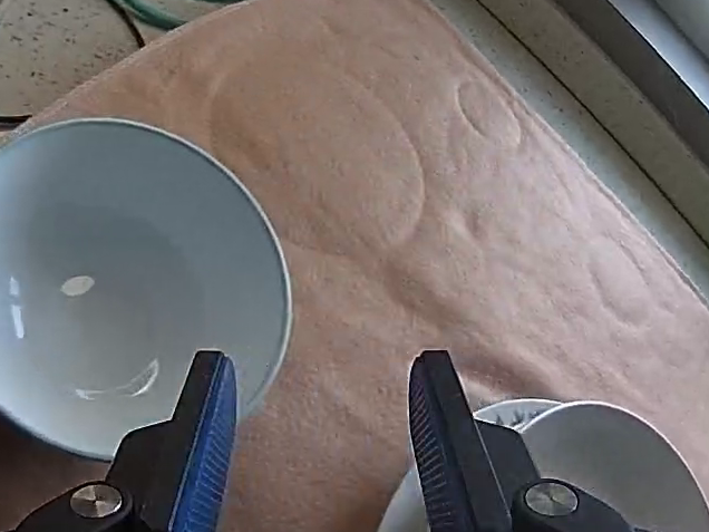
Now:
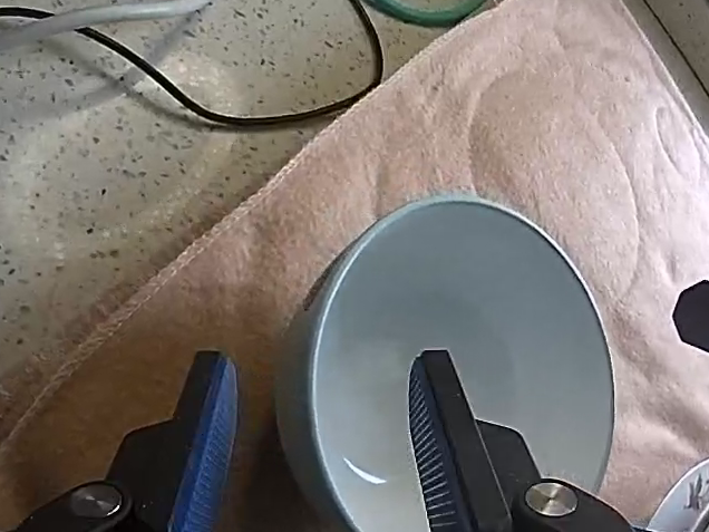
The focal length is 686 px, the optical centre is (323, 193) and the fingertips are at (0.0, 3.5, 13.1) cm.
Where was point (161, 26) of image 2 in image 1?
out of view
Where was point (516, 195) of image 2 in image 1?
[260, 156]
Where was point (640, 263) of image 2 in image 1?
[425, 219]
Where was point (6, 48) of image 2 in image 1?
out of view
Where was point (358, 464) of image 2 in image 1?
[67, 383]
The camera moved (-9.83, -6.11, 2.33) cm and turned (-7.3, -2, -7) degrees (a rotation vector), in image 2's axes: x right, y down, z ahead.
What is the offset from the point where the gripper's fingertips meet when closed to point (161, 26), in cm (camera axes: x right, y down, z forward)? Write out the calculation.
In image 1: out of view, so can't triangulate
Estimated depth: about 27.0 cm
Right of the camera: about -6.7 cm
Down from the camera: about -6.8 cm
Offset = (right, down, depth) - fingertips = (-6.7, -6.8, 27.0) - (0.0, 3.5, 13.1) = (-6.7, -10.3, 13.9) cm
Between the fingers? no
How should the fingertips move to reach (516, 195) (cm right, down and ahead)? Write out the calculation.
In image 1: (260, 156)
Lens distortion: small
With the camera's turn undone = (260, 156) rotated by (7.3, 2, 7) degrees = (294, 62)
Disparity in x = 294 - 516 = -222 px
Pixels from centre = 294 - 323 = -29 px
Depth = (focal length * move right - pixels from centre * move ahead) / disparity = (686 * (-9.83) - (-29) * 2.33) / (-222) = (-6743.38 - (-67.57)) / (-222) = -6675.81 / (-222) = 30.1 cm
Right of the camera: about 8.7 cm
Down from the camera: about 0.1 cm
Offset = (right, down, depth) - fingertips = (8.7, 0.1, 30.1) - (0.0, 3.5, 13.1) = (8.7, -3.4, 17.0) cm
Between the fingers? no
